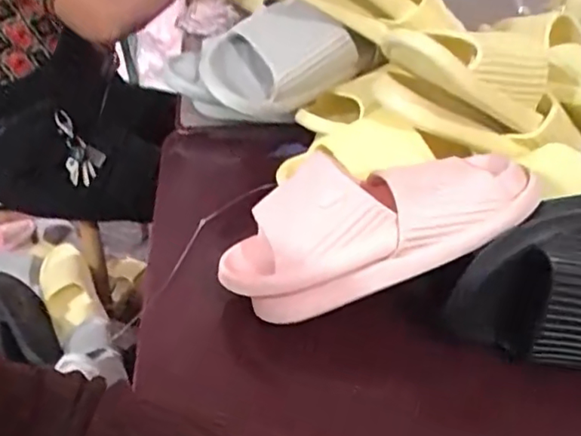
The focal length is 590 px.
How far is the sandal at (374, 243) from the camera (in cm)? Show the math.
Edge pixels: (219, 282), (516, 162)
Real span ≈ 23.8 cm
Span in the image = √((516 - 219)² + (282 - 162)²) = 320 px
Distance from the camera = focal length · real span / span in the image = 590 · 23.8 / 320 = 43.9 cm
